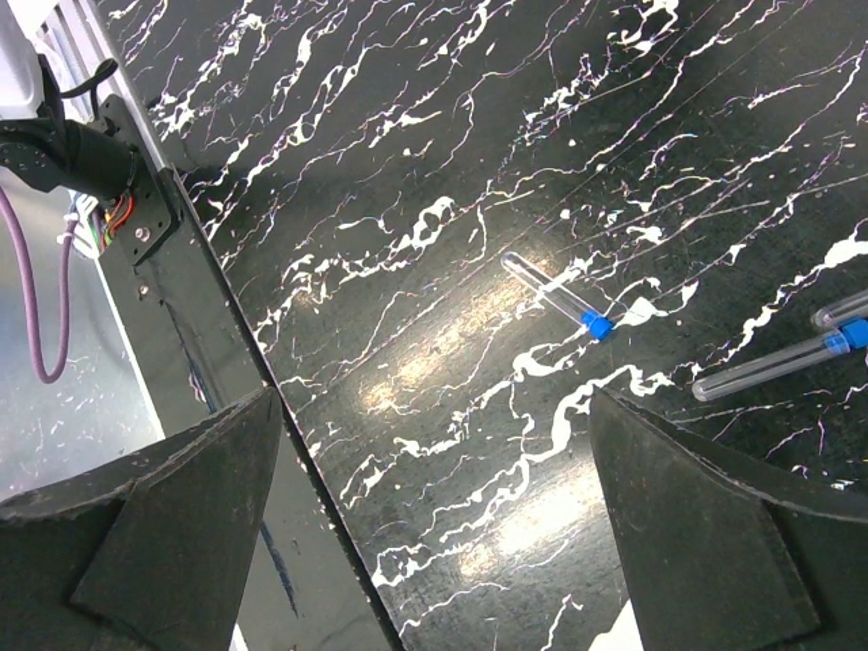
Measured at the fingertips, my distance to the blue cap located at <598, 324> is 198 mm.
